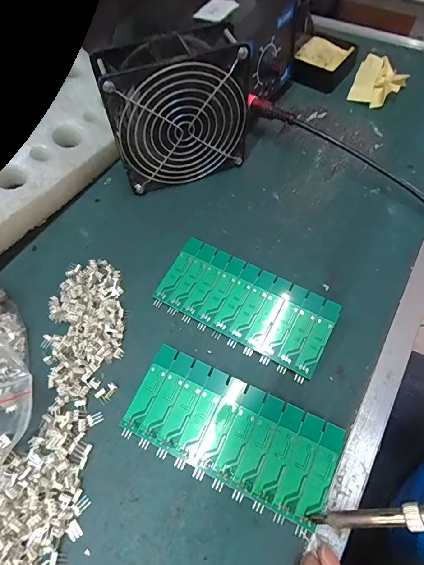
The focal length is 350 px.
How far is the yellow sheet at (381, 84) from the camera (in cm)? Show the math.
Edge pixels: (389, 60), (368, 107)
True size ~ 6.1 cm
Apparent size = sqrt((389 - 368)**2 + (107 - 60)**2) = 51 px
Depth = focal length * true size / apparent size = 350 * 6.1 / 51 = 41.9 cm
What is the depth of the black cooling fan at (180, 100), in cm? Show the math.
Edge pixels: (100, 92), (251, 49)
True size ~ 14.1 cm
Apparent size = sqrt((251 - 100)**2 + (92 - 49)**2) = 157 px
Depth = focal length * true size / apparent size = 350 * 14.1 / 157 = 31.4 cm
